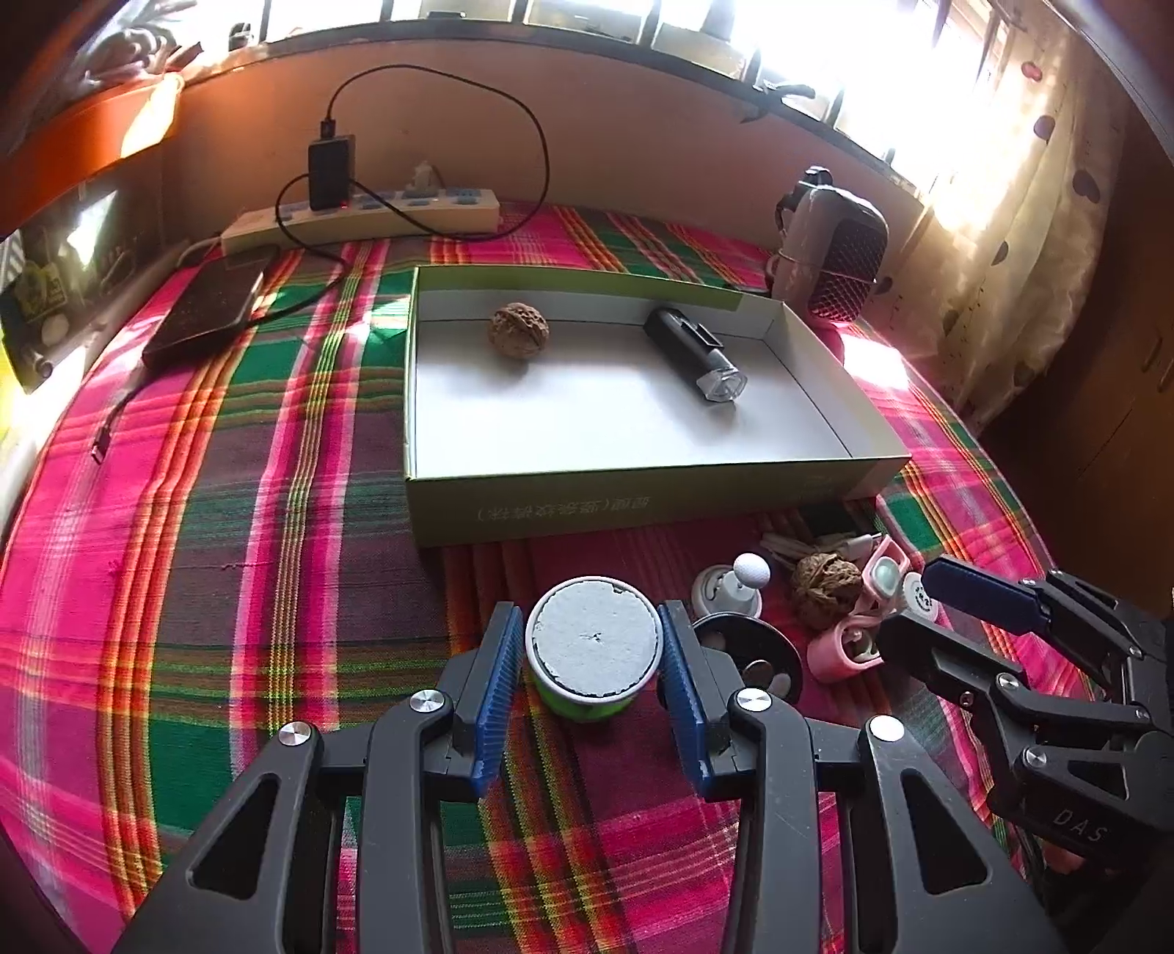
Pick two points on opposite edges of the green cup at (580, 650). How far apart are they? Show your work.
True size: about 3.4 cm
Opposite edges: (528, 659), (664, 636)
Apparent size = sqrt((664 - 528)^2 + (659 - 636)^2) = 138 px
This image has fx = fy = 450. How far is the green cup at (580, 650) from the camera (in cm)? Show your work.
Distance from the camera = focal length * true size / apparent size = 450 * 3.4 / 138 = 11.1 cm
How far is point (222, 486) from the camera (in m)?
0.139
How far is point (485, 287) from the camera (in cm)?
21.7
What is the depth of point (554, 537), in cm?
15.9
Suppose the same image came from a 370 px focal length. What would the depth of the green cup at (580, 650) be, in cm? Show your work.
Distance from the camera = focal length * true size / apparent size = 370 * 3.4 / 138 = 9.1 cm
